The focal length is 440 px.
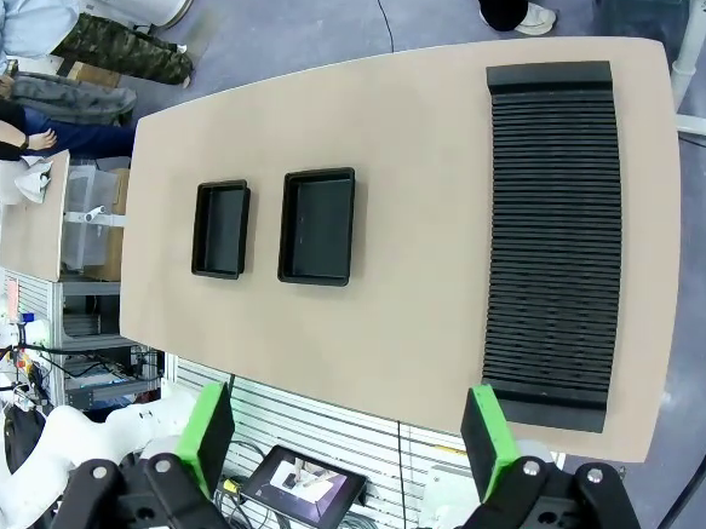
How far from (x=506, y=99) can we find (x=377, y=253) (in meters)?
0.306

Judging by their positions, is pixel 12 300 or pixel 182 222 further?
pixel 12 300

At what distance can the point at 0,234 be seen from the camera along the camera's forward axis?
7.378 feet

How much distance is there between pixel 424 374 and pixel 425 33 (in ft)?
4.720

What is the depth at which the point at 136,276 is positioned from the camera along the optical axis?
1.015m

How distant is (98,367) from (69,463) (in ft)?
4.987

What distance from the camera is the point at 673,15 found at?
825 mm

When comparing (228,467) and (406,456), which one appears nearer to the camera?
(406,456)

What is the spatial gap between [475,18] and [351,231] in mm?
1282

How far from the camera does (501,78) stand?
0.541 m

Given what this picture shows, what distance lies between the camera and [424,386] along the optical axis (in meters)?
0.632

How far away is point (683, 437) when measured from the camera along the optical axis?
1.063 m

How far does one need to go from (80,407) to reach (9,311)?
2.786 feet

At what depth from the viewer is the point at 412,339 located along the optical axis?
0.645 metres

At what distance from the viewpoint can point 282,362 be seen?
0.768m

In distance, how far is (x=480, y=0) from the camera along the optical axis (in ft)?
3.969

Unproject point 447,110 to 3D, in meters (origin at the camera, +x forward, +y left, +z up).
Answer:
(0.628, -0.145, 0.236)

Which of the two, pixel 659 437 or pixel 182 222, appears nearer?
pixel 182 222

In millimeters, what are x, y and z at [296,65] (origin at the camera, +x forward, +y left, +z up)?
(1871, 260, 927)

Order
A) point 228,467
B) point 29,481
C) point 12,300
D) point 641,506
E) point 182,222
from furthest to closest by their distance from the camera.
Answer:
1. point 12,300
2. point 641,506
3. point 228,467
4. point 182,222
5. point 29,481

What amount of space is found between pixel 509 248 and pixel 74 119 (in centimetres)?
243.9

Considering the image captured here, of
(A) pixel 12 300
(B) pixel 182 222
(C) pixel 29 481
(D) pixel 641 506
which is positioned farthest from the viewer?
(A) pixel 12 300

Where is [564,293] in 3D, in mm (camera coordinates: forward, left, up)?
(518, -276, -37)
